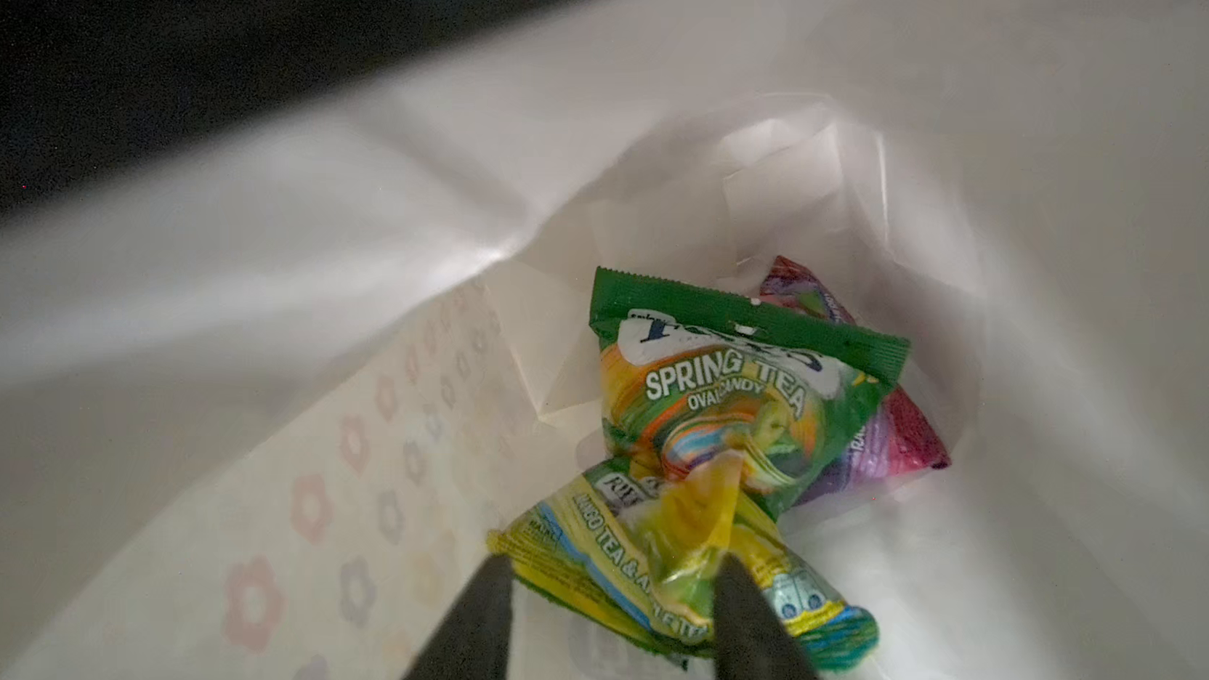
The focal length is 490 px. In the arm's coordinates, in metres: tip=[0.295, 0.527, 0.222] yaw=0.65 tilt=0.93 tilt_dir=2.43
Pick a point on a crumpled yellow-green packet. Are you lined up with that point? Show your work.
Crumpled yellow-green packet: pixel (642, 541)
Going straight down, the gripper lands at: (661, 567)
Offset right in the image ≈ -0.007 m
Offset up in the image ≈ 0.007 m
Image right, in the arm's axes = (cos(yaw), sin(yaw)) = (cos(0.65), sin(0.65)) = (0.796, 0.605)
Image up, in the arm's axes = (-sin(yaw), cos(yaw)) = (-0.605, 0.796)
Move = offset right × image right + offset up × image up = -0.007 × (0.796, 0.605) + 0.007 × (-0.605, 0.796) = (-0.010, 0.001) m
Goal = tip + move = (0.295, 0.527) + (-0.010, 0.001) = (0.285, 0.528) m
Distance to move = √((-0.010)² + 0.001²) = 0.010 m
Lined up (within 0.02 m)? 0.010 < 0.02, so yes
